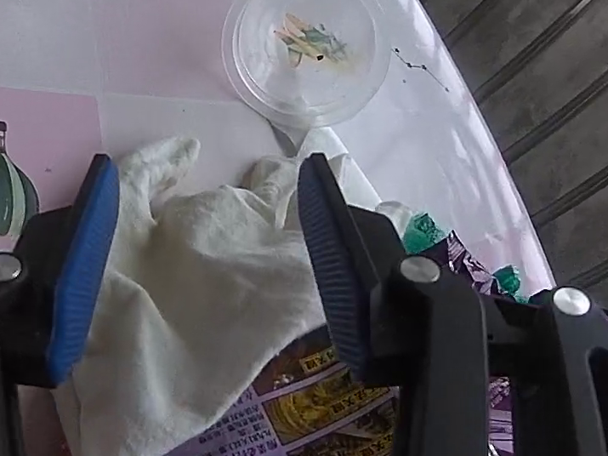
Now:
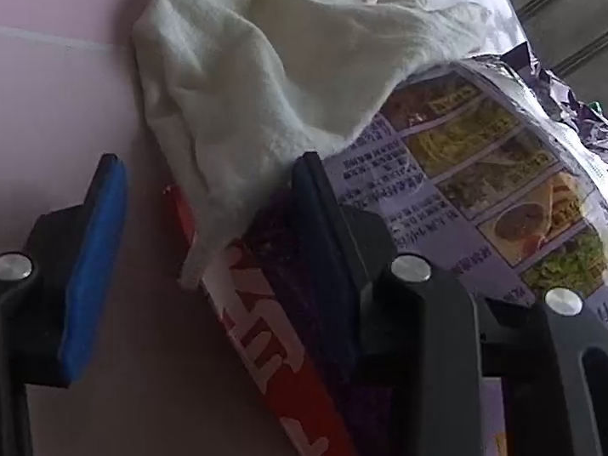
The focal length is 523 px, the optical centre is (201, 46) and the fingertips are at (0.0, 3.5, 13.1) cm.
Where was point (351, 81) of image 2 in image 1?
[230, 347]
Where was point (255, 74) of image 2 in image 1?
[131, 351]
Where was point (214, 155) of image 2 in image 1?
[90, 430]
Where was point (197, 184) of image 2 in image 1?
[78, 453]
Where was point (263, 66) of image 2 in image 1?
[139, 343]
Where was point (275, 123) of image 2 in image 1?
[136, 414]
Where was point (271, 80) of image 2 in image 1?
[144, 359]
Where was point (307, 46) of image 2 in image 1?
[197, 299]
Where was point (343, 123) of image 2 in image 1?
[210, 403]
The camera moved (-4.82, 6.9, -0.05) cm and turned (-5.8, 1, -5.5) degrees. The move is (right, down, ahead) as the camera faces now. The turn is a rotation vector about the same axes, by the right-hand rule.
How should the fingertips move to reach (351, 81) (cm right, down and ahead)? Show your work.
Same point in image 1: (230, 347)
Lens distortion: too large to triangulate
Estimated depth ~ 14.8 cm
Right of the camera ~ 4.4 cm
Down from the camera ~ 1.0 cm
Offset = (right, down, depth) - fingertips = (4.4, 1.0, 14.8) - (0.0, 3.5, 13.1) = (4.4, -2.5, 1.7) cm
Would closing now pinch that exact spot? no
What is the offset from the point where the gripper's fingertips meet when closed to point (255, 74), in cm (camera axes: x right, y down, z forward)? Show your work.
Same point in image 1: (131, 351)
Lens distortion: too large to triangulate
Estimated depth ~ 14.9 cm
Right of the camera = (x - centre x) * depth / focal length = (255 - 201) * 14.9 / 523 = 1.5 cm
Down from the camera = (y - centre y) * depth / focal length = (74 - 46) * 14.9 / 523 = 0.8 cm
Offset = (right, down, depth) - fingertips = (1.5, 0.8, 14.9) - (0.0, 3.5, 13.1) = (1.5, -2.7, 1.8) cm
Would closing now pinch that exact spot? no
